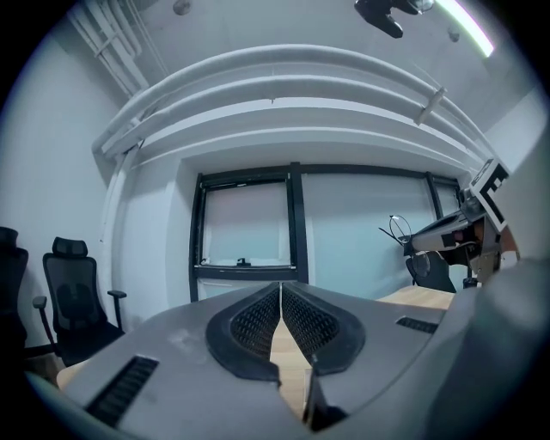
> How far back from the lens is the point at (332, 129), in cm? Format: JSON
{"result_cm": 82.9}
> Is the point at (250, 262) out past 47 cm from the camera? Format: JSON
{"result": true}
> Give the depth of the point at (325, 183) relative to the camera. In cm, please. Format: JSON
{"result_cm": 106.9}
> Estimate depth: the point at (355, 263). In cm, please. Format: JSON
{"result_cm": 92.5}
